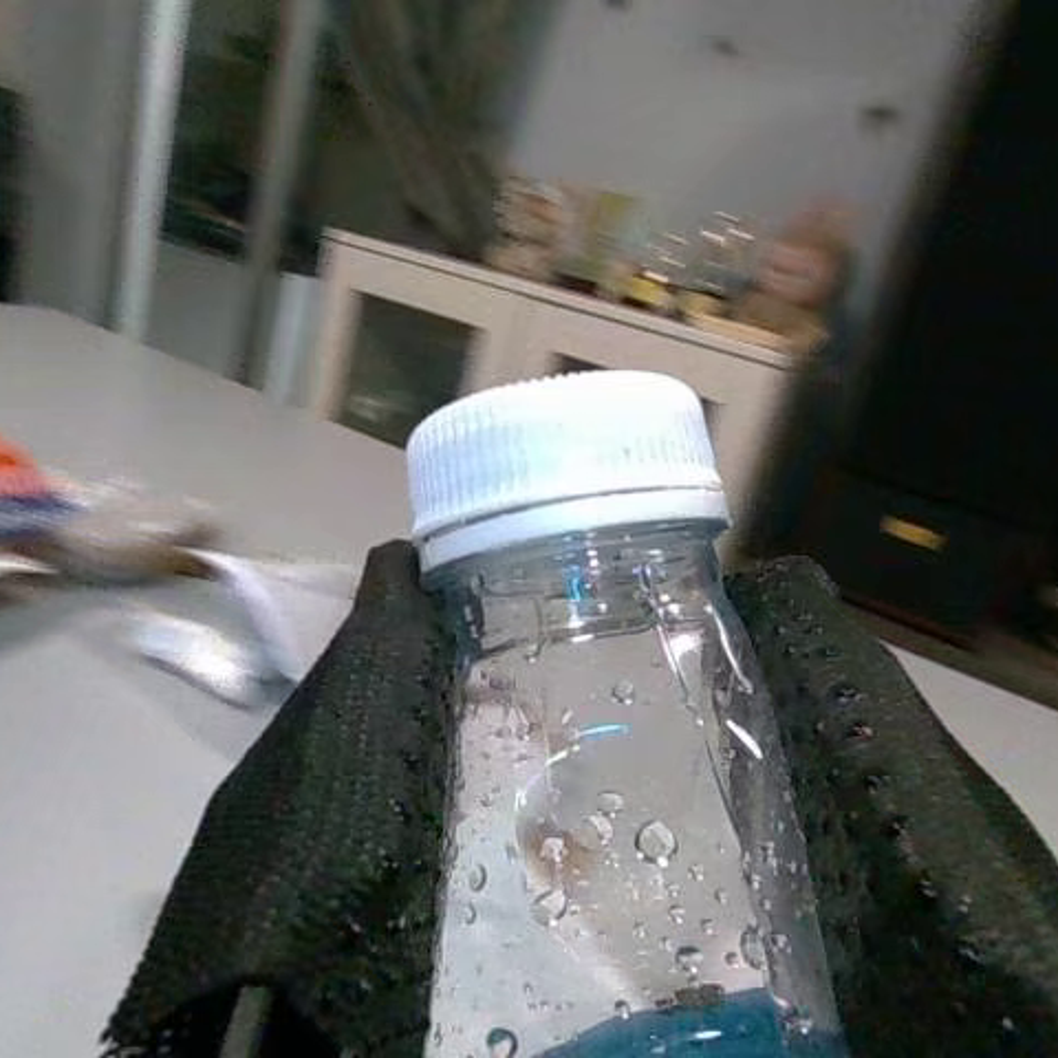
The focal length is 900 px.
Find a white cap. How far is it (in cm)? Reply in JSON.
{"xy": [567, 452], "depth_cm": 8.1}
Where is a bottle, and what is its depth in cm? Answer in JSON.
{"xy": [627, 909], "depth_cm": 7.6}
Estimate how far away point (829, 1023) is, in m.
0.069
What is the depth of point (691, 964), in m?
0.073
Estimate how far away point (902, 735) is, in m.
0.067
